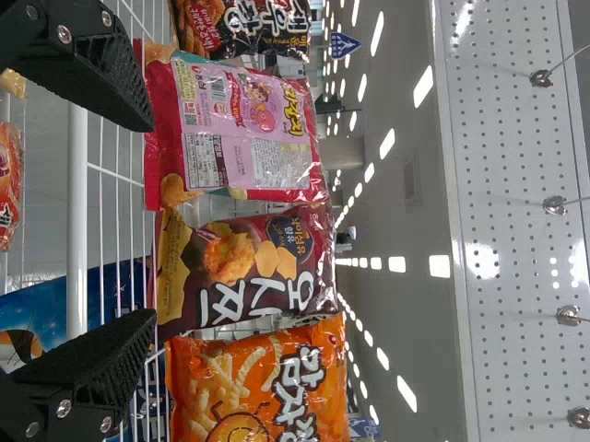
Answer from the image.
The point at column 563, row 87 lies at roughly 50 centimetres from the camera.
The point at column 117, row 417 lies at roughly 12 centimetres from the camera.
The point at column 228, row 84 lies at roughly 40 centimetres from the camera.
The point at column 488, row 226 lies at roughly 48 centimetres from the camera.
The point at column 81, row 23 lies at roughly 10 centimetres from the camera.
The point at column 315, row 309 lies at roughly 46 centimetres from the camera.
